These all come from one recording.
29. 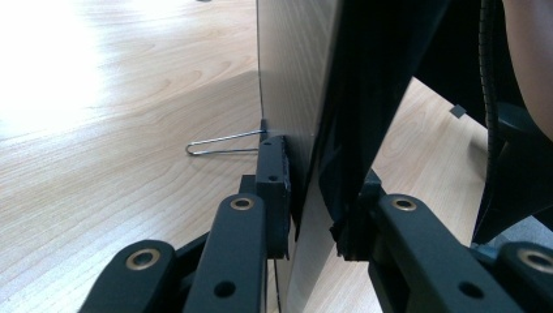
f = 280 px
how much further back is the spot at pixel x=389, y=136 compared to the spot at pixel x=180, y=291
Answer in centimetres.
Around 31.7 cm deeper.

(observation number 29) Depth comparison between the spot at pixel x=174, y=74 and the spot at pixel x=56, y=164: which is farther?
The spot at pixel x=174, y=74, it's more distant.

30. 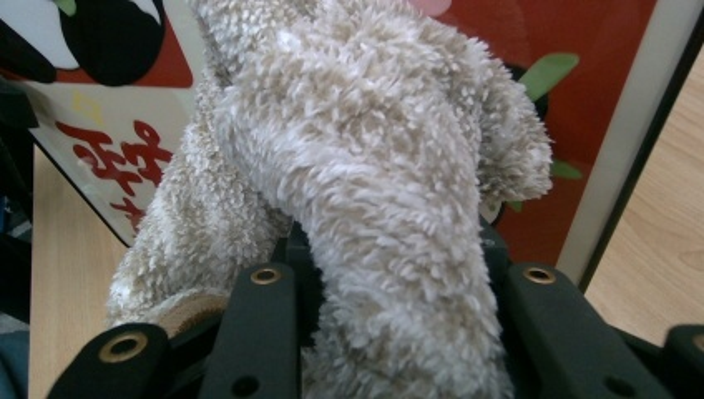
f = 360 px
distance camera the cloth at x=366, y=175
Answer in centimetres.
It's roughly 7.1 cm from the lens.

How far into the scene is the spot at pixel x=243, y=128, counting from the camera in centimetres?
The spot at pixel x=243, y=128 sits about 8.1 cm away.

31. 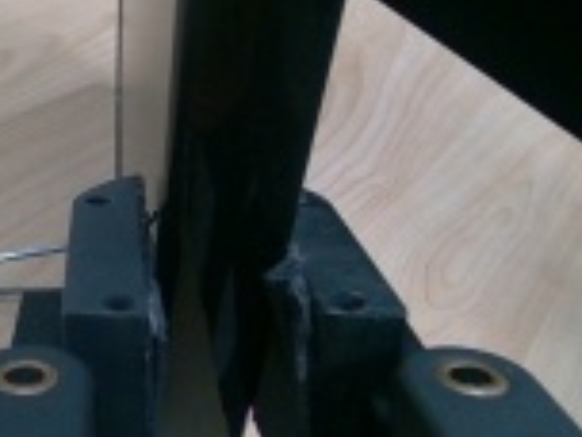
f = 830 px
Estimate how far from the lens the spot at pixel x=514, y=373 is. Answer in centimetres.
Maybe 8.1 cm.

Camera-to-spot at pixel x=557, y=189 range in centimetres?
Maybe 54.0 cm.

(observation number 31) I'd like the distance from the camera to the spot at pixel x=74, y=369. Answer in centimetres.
About 7.3 cm from the camera.

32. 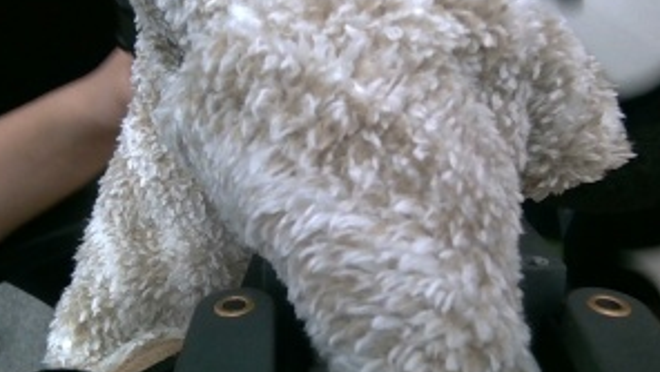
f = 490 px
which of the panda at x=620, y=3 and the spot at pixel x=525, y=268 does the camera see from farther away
The panda at x=620, y=3 is the more distant one.

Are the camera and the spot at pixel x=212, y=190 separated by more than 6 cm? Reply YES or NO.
YES

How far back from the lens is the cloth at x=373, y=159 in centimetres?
I'd say 7.2 cm.

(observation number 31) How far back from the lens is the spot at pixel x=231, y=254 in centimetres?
Its depth is about 8.4 cm.

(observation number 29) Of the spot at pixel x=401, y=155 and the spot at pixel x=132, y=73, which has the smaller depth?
That's the spot at pixel x=132, y=73.

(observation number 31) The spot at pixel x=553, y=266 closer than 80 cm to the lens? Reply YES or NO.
YES

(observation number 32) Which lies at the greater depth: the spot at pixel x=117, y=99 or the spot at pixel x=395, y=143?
The spot at pixel x=117, y=99 sits farther back.

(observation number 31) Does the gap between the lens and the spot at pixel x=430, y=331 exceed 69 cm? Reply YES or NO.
NO

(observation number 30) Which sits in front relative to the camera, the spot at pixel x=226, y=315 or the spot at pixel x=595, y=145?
Should be the spot at pixel x=226, y=315.

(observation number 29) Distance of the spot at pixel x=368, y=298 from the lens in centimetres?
Roughly 22.7 cm from the viewpoint.

